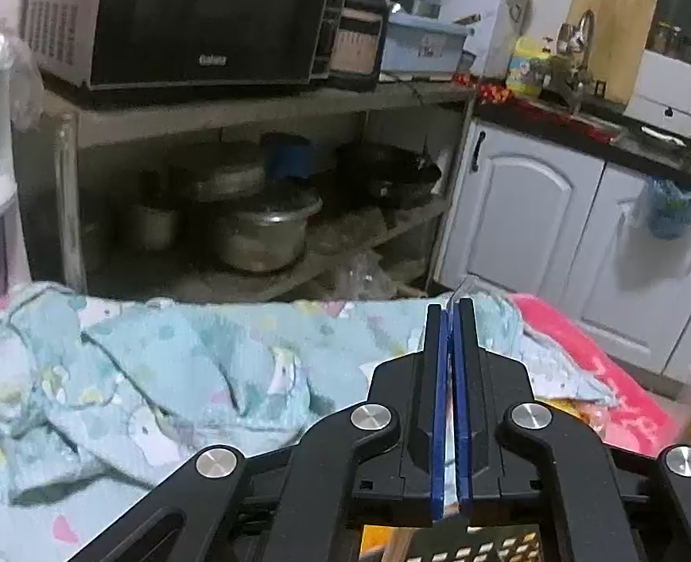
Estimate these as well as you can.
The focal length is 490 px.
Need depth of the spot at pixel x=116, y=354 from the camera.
0.433 m
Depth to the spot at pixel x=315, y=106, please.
0.801 m
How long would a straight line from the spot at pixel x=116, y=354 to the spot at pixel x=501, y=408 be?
0.433 m
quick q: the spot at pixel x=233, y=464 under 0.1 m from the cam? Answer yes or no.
Yes
